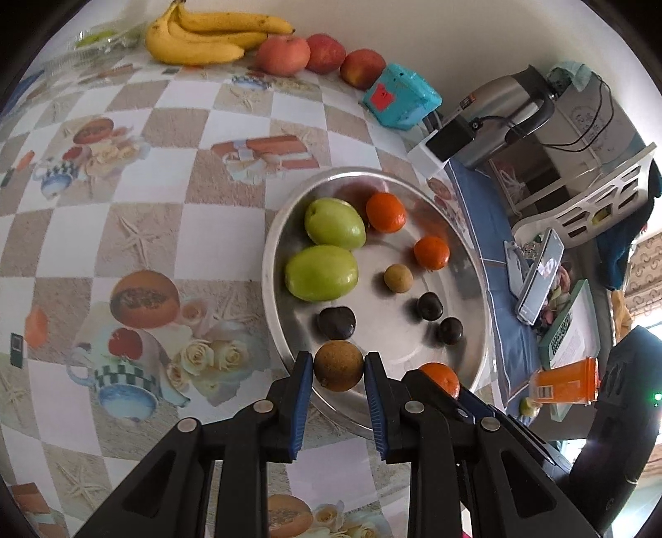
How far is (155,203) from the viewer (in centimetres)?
14.9

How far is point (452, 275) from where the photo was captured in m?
0.263

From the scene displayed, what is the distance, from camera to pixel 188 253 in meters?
0.155

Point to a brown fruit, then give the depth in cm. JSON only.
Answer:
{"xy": [339, 365], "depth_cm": 11.1}

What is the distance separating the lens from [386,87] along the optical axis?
265 mm

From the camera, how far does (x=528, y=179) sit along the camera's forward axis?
0.669 metres

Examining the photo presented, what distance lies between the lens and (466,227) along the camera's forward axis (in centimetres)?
32.8

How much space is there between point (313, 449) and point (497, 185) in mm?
637

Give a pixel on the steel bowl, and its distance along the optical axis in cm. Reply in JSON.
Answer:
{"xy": [273, 232], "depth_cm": 15.4}

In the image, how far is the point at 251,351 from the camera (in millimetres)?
158

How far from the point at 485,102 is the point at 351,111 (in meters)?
0.266

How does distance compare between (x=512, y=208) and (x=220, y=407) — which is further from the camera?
(x=512, y=208)

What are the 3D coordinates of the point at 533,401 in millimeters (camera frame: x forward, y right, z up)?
(292, 325, -180)

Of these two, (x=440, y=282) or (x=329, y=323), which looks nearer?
(x=329, y=323)

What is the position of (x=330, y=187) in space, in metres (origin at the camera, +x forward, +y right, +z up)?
(0.195, -0.004, 0.084)

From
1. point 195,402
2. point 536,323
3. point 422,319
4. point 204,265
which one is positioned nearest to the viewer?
point 195,402

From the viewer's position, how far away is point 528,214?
46.0cm

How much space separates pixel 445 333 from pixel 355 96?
1.188 ft

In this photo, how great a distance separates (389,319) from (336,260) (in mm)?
81
